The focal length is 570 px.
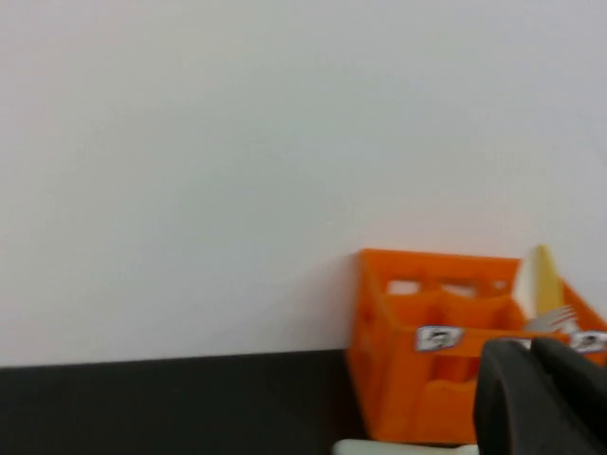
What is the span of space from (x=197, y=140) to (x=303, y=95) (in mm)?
100

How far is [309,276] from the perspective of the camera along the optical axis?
57.2cm

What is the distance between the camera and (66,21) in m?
0.43

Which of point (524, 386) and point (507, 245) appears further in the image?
point (507, 245)

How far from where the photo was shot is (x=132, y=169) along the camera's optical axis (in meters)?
0.49

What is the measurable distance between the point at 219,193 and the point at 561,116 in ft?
1.11

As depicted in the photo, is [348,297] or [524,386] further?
[348,297]

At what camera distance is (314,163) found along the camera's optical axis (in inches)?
20.64

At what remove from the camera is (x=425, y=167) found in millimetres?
551

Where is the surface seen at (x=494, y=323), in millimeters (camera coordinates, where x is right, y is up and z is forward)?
(200, -91, 592)

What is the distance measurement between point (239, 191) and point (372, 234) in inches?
5.59

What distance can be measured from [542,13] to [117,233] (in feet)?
1.40

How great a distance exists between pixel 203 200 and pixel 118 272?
0.10 meters

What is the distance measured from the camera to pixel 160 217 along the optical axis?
1.685ft

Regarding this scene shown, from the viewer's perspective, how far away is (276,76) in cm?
48.4

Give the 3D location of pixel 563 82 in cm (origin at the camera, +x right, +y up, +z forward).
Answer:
(25.0, 14.4, 54.7)

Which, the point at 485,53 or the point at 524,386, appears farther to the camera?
the point at 485,53

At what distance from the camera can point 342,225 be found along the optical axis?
0.56 meters

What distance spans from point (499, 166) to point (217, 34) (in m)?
0.30

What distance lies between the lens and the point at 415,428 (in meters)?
0.49

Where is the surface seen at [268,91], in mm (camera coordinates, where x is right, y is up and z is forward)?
(-26, 122, 487)
